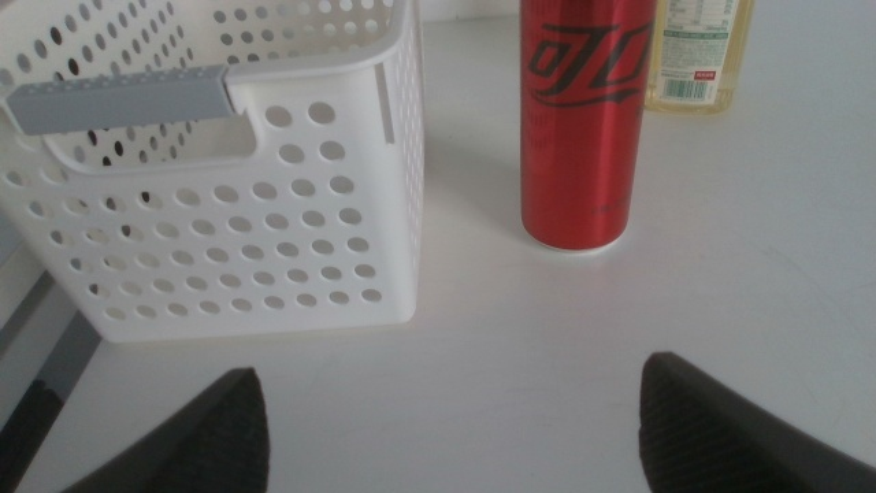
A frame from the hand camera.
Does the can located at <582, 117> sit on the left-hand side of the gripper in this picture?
no
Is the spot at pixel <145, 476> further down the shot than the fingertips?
Yes.
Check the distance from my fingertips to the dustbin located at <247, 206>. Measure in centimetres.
Estimated at 15.7 centimetres.
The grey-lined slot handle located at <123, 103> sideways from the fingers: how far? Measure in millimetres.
Just about 108 millimetres to the left.
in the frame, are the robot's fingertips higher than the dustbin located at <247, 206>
No.
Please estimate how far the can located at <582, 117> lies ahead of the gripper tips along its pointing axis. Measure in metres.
About 0.169 metres.
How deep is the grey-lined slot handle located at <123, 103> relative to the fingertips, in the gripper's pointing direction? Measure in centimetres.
Roughly 11.1 centimetres.
